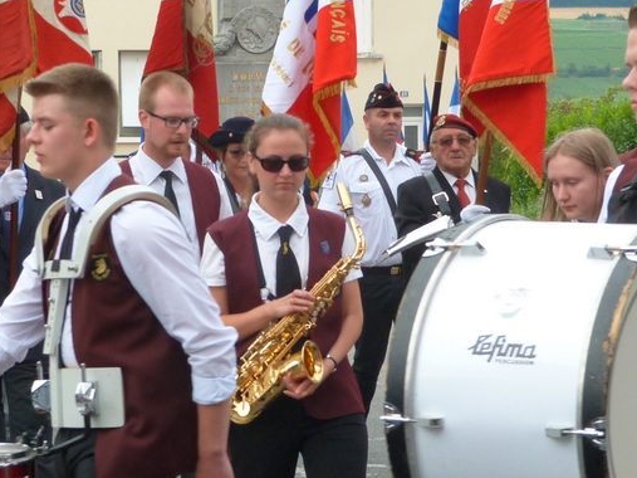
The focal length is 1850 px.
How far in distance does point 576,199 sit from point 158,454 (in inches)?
92.8

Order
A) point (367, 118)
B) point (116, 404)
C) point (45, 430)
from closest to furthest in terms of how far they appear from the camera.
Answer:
point (116, 404)
point (45, 430)
point (367, 118)

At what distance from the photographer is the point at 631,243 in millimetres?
3872

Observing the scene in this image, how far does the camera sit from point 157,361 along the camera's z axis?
4.86m

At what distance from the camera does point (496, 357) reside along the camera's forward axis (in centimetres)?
397

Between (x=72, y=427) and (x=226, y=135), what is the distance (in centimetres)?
420

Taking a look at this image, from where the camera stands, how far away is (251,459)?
6.18 meters

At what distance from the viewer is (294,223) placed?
6594 mm

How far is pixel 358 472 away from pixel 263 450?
33 centimetres

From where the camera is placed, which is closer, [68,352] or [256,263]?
[68,352]

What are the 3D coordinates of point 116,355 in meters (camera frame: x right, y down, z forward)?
(-0.53, 0.30, 4.86)

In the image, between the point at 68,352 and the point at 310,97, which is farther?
the point at 310,97

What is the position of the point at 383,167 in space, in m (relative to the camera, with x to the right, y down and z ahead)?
(0.39, -0.42, 11.06)

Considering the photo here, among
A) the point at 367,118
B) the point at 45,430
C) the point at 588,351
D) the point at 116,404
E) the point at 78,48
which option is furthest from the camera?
the point at 367,118

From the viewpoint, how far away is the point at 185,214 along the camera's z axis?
756 centimetres

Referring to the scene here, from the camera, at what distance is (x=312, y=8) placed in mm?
11774

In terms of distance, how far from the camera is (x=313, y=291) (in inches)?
255

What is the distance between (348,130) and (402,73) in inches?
1026

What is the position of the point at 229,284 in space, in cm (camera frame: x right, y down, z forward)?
(-31, 16, 646)

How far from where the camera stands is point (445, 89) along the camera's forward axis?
3853cm

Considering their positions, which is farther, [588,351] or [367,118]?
[367,118]

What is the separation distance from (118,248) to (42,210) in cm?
378

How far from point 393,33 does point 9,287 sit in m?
32.1
